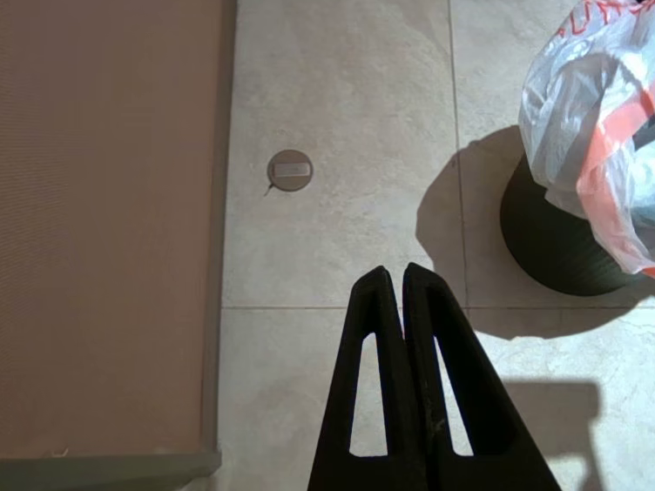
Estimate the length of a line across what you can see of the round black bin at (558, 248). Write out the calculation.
Physical size ≈ 17.2 cm
Opposite edges: (504, 193), (602, 293)
Size in pixels = √((602 − 504)² + (293 − 193)²) = 140 px
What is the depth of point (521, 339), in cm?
70.2
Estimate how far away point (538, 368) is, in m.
0.691
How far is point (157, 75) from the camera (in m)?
0.496
